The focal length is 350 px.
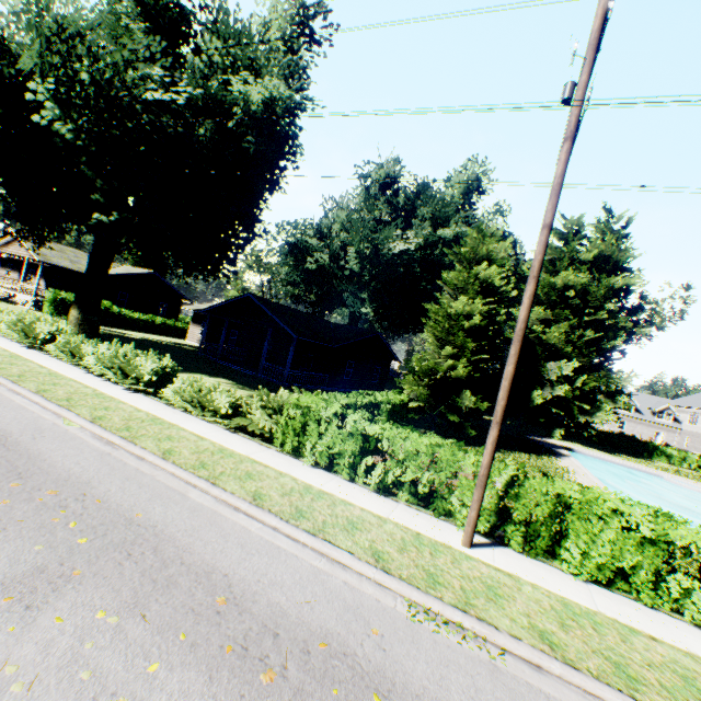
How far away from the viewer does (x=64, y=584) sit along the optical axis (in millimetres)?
4090

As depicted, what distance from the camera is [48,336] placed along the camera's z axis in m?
15.6

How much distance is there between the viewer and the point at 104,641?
3.55 metres

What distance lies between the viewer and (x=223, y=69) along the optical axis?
18984 mm

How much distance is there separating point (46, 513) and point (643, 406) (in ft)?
246

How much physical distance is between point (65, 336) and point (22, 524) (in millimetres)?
13810

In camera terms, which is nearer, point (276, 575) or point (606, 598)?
point (276, 575)

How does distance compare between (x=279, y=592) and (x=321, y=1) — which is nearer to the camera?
(x=279, y=592)

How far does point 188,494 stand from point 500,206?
216 ft

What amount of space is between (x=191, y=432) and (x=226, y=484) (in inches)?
131

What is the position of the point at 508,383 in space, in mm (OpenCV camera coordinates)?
(3297, 696, 7301)

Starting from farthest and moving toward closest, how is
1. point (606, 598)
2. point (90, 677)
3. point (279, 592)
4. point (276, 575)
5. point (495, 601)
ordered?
point (606, 598), point (495, 601), point (276, 575), point (279, 592), point (90, 677)

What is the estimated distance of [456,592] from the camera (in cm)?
569

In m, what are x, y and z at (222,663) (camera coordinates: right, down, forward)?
(-1.32, 3.24, 3.63)

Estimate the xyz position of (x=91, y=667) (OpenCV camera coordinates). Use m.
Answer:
(-2.42, 2.96, 3.27)

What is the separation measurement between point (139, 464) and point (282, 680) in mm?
5545

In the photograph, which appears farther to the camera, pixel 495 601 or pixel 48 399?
pixel 48 399

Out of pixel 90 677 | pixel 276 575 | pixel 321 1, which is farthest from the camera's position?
pixel 321 1

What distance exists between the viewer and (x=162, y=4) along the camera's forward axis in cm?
1798

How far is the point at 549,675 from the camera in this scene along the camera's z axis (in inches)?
181

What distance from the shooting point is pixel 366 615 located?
15.9 feet

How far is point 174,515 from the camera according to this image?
602 cm

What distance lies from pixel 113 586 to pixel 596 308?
42.7 meters
